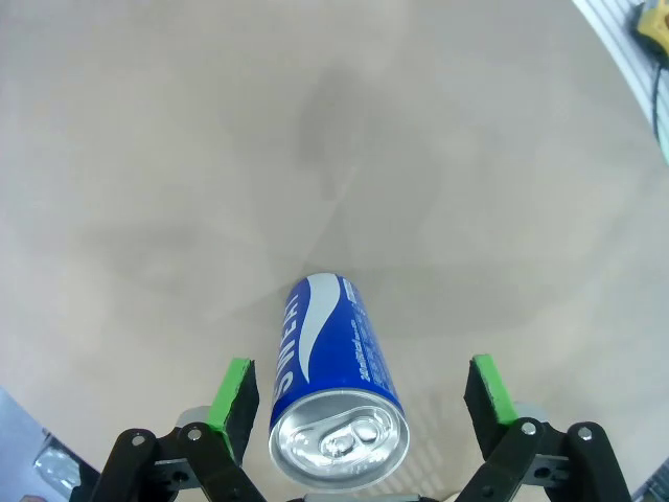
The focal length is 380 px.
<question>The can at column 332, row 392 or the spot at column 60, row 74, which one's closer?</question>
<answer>can at column 332, row 392</answer>
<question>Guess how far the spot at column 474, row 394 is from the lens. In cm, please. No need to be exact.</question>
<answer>12</answer>
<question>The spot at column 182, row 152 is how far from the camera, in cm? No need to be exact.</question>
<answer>22</answer>
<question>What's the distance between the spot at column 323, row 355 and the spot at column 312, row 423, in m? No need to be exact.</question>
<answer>0.03</answer>
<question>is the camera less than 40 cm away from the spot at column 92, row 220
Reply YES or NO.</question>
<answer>YES</answer>
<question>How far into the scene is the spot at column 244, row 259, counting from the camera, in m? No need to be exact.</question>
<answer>0.24</answer>
